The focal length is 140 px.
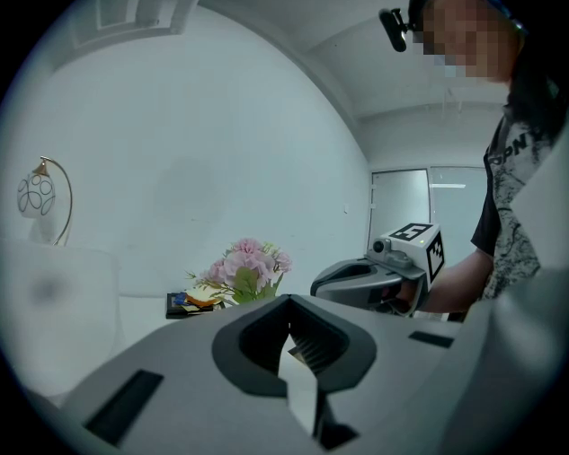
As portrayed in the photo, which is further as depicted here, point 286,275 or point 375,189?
point 375,189

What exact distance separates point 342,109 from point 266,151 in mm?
1955

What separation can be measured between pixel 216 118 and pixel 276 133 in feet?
1.117

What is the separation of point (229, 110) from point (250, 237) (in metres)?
0.616

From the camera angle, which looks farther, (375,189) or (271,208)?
(375,189)

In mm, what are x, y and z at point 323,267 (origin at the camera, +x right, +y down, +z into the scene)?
(326, 342, 1092)

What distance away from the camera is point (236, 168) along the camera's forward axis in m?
0.560

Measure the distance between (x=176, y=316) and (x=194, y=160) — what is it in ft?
1.806

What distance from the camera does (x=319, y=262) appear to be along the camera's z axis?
3.437 ft

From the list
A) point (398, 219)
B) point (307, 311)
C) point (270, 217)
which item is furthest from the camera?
point (398, 219)

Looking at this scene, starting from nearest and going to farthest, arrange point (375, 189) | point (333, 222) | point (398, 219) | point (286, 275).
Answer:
point (286, 275) < point (333, 222) < point (398, 219) < point (375, 189)

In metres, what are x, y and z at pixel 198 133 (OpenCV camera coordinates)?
(-0.347, -0.379, 0.426)

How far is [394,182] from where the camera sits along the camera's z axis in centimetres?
173.1

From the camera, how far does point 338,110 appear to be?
153.7cm

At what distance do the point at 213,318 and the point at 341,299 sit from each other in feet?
0.406

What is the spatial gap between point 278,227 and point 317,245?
0.420 m

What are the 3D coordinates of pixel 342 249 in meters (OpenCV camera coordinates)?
(0.591, 0.232, 1.319)

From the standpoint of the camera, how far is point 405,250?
0.139 meters

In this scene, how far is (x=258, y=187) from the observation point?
2.109 feet

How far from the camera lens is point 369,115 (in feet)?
5.696

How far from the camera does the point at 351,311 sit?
7.0cm

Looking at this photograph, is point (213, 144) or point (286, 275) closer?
point (213, 144)

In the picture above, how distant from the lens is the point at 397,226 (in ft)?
5.514
